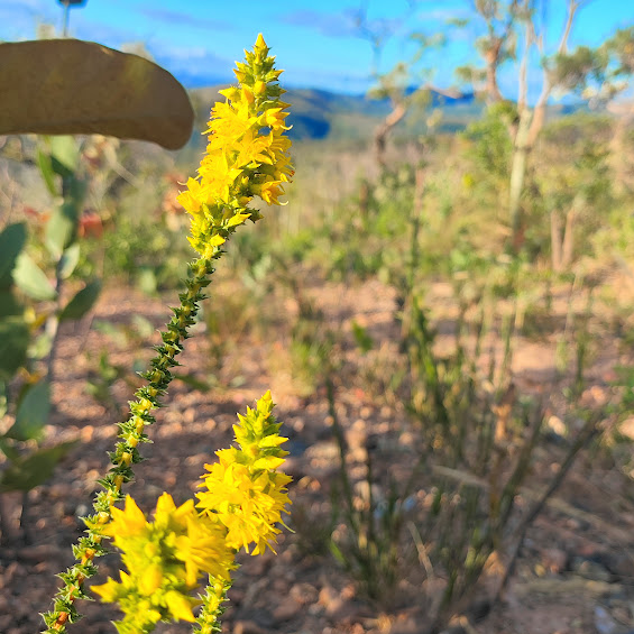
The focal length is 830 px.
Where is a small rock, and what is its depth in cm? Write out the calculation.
Location: (591, 570)
Edges: (572, 562), (613, 578)
Size in the image = sqrt((613 - 572)^2 + (578 - 562)^2) = 44 px
Actual size: about 5.0 cm
Distance = focal length * actual size / size in the image = 830 * 5.0 / 44 = 94.3 cm
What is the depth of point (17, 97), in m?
0.461
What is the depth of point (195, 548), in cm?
41.3
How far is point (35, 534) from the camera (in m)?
0.909
